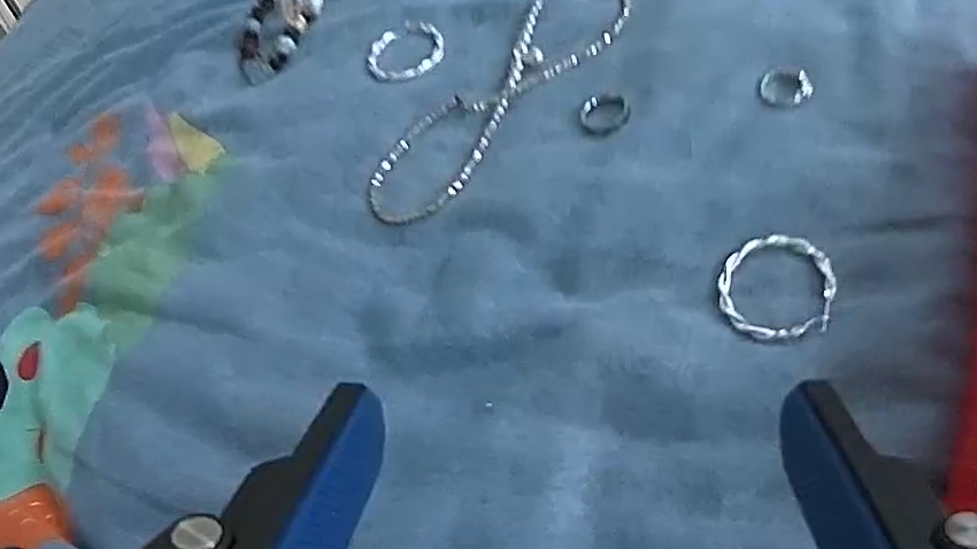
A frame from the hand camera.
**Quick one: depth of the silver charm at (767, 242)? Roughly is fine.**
~9 inches

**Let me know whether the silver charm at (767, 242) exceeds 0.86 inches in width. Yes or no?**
yes

